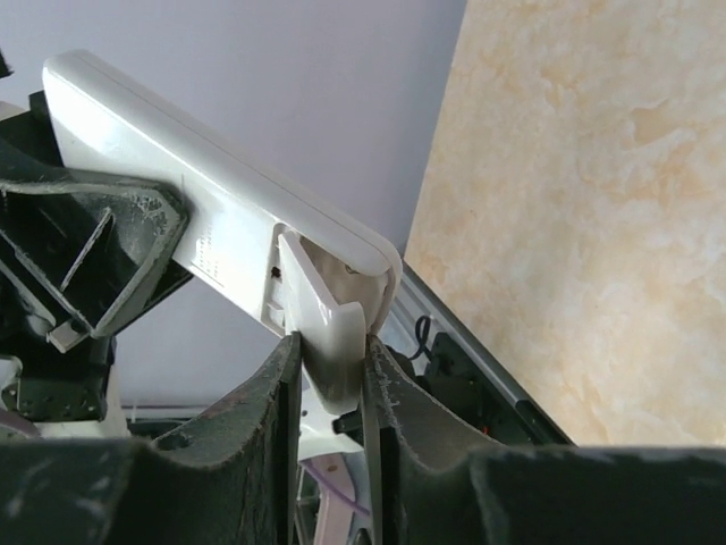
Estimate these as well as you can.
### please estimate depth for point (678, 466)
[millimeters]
It's 34mm away.

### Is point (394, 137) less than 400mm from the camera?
Nope

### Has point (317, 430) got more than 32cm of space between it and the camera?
Yep

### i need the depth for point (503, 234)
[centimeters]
It's 49.9cm away.

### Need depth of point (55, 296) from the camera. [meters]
0.187m from the camera.

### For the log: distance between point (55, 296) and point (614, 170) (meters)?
Straight line: 0.374m.

